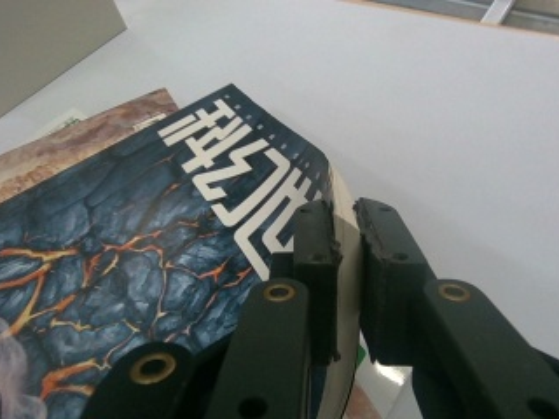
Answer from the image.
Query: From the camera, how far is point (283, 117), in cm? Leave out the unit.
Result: 25.3
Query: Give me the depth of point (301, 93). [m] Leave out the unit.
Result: 0.265
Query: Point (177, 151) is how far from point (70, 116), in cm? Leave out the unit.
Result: 13.1
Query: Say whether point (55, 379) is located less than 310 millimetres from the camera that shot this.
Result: Yes
